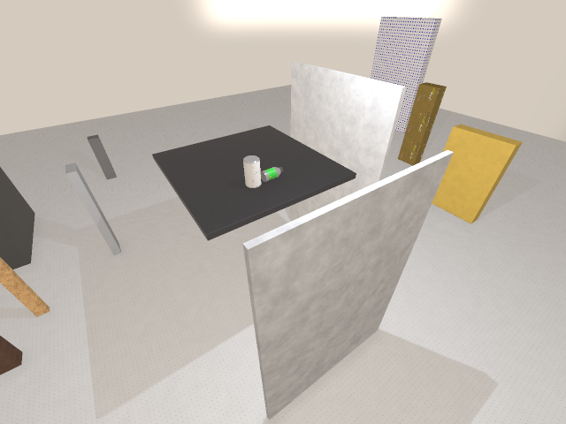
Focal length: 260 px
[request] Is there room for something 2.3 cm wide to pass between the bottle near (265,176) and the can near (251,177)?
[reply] no
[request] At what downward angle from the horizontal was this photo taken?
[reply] approx. 38°
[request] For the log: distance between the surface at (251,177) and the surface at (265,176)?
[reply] approx. 7.0 cm
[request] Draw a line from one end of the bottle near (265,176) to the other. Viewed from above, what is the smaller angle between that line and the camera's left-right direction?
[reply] approx. 37°
